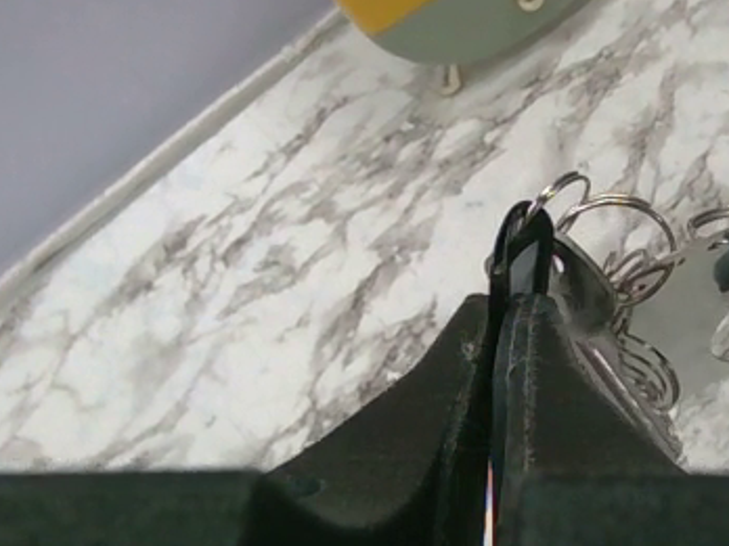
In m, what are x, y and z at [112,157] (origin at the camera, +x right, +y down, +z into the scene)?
(-0.201, -0.096, 0.790)

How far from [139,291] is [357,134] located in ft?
0.647

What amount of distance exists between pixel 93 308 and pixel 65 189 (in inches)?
4.62

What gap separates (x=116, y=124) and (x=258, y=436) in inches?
12.27

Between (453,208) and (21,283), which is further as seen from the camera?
(21,283)

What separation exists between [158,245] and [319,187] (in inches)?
5.34

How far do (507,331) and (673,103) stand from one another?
51.0 centimetres

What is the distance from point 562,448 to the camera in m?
0.083

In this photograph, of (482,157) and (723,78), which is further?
(482,157)

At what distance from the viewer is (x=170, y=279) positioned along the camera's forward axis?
709 millimetres

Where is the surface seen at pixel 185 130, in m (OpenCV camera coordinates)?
(-0.144, -0.119, 0.788)

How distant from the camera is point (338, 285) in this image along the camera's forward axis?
2.075ft

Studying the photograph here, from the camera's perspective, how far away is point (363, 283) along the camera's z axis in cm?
62.2

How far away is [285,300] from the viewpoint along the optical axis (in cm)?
64.6

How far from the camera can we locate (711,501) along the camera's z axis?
0.105 ft

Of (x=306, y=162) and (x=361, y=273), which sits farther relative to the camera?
(x=306, y=162)

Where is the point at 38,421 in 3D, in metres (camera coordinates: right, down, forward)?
(-0.219, 0.101, 0.690)

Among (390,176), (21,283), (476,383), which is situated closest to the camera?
(476,383)

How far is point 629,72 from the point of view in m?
0.614

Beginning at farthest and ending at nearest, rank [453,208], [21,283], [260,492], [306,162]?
1. [21,283]
2. [306,162]
3. [453,208]
4. [260,492]

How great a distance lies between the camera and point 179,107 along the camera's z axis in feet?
2.603

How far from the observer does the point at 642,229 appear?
1.786ft

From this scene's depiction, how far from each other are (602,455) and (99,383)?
0.637 m
